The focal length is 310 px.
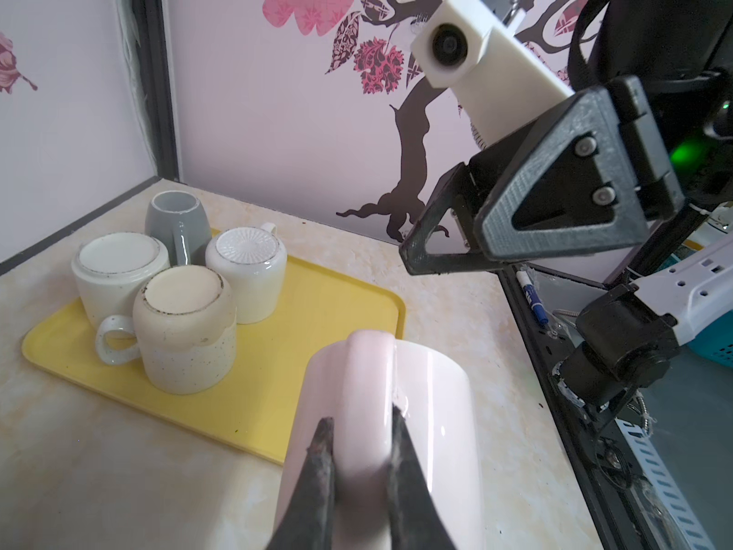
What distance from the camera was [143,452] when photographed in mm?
267

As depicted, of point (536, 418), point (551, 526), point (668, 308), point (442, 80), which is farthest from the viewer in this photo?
point (536, 418)

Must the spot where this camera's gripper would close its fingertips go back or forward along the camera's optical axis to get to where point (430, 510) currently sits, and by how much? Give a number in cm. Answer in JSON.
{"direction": "back", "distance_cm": 3.6}

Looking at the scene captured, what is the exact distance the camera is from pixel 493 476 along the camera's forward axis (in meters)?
0.336

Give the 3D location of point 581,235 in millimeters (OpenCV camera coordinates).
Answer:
(88, -16, 129)

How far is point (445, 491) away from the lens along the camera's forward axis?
9.6 centimetres

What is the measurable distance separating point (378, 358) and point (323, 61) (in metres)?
0.577

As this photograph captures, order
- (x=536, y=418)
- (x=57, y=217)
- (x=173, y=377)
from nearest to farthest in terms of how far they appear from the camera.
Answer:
(x=173, y=377)
(x=536, y=418)
(x=57, y=217)

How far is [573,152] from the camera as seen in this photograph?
0.445 ft

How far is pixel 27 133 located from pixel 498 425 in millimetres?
707

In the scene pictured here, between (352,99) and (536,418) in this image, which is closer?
(536,418)

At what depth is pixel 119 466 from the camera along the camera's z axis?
0.256m

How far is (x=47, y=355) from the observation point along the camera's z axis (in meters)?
0.298

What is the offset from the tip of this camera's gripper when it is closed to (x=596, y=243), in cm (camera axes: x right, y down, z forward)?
(9.9, -5.9, 3.5)

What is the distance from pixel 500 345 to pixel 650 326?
181 mm

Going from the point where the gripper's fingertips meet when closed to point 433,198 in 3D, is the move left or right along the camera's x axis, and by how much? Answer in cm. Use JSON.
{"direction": "right", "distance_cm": 4.2}

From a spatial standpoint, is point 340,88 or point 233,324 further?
point 340,88

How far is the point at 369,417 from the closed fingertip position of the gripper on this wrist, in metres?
0.025

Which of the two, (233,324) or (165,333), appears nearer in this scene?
(165,333)

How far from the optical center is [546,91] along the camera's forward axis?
160 mm

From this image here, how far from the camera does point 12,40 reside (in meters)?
0.352

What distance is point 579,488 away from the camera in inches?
13.83

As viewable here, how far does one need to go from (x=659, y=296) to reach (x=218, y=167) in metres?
0.749

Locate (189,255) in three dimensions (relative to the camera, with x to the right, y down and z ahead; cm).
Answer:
(-21.5, -2.3, 36.4)

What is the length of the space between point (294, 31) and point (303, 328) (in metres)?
0.461

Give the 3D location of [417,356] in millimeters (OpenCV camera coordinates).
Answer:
(20, 29, 121)

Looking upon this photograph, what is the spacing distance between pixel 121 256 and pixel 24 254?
8.92 inches
